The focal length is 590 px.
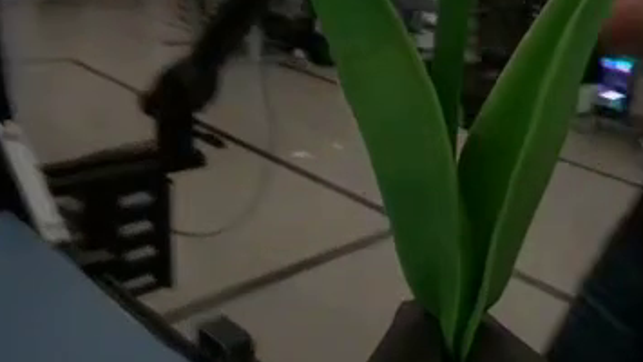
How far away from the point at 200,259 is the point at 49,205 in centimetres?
169.0

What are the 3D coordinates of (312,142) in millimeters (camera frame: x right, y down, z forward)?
(-47, -245, 3870)

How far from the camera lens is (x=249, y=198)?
2973 mm

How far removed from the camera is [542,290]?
231.7cm

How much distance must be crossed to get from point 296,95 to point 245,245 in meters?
2.545

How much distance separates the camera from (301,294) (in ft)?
7.229

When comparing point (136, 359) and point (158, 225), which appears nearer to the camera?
point (136, 359)

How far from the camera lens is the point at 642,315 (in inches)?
21.65

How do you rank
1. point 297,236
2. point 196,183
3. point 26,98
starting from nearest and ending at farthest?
1. point 297,236
2. point 196,183
3. point 26,98

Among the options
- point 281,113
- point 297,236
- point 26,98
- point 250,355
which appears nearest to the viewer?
point 250,355

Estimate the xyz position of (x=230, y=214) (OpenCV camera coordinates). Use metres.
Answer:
(-0.409, 0.160, 2.784)

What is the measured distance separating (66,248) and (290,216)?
2146mm

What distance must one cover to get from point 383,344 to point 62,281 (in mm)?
610

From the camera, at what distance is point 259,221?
2745mm

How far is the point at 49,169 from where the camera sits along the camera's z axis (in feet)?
2.770

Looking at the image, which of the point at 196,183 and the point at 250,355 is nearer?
the point at 250,355

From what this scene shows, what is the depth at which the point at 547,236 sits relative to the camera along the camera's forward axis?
2808mm

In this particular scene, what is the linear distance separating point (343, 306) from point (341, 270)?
0.851 feet

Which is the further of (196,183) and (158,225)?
(196,183)

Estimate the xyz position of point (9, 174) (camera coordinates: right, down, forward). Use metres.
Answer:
(-0.365, -0.005, 0.747)

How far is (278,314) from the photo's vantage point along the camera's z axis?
2.070 meters

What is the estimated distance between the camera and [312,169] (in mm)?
3422

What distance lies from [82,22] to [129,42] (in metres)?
0.544
